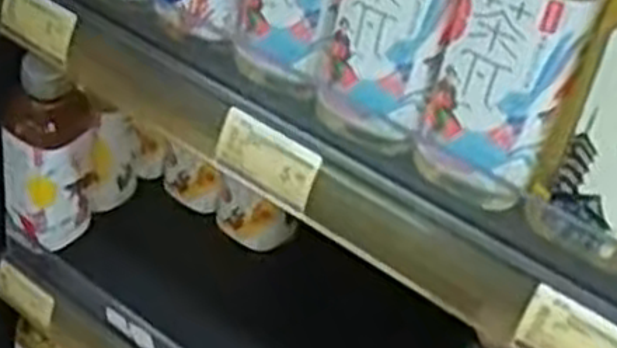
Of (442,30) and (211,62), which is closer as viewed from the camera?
(442,30)

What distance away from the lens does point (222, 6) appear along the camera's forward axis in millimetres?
609

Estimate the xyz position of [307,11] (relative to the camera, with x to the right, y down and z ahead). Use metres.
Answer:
(-0.001, -0.090, 0.568)

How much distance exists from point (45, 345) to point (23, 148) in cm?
22.5

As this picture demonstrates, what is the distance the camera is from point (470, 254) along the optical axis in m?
0.57

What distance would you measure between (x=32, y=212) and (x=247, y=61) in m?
0.30

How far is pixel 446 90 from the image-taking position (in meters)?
0.53

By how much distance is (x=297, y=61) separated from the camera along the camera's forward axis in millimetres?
590

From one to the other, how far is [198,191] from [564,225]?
1.462ft

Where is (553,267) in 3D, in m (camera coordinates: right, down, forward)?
(0.122, 0.047, 0.539)

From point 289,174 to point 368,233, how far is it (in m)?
0.06

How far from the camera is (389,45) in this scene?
21.02 inches

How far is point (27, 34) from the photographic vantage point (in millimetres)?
697

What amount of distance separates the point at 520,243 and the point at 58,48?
33.3 cm

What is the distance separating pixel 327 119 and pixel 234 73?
8.0cm

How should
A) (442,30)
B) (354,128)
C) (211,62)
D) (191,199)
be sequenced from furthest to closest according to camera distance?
(191,199)
(211,62)
(354,128)
(442,30)

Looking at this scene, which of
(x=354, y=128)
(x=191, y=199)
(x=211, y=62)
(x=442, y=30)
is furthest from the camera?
(x=191, y=199)

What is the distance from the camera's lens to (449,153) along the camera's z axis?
54.8cm

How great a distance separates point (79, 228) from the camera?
0.86 metres

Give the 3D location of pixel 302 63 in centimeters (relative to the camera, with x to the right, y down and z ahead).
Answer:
(-0.4, -6.4, 59.1)

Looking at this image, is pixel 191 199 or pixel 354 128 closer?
pixel 354 128

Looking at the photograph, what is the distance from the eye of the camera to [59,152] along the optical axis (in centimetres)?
79.8
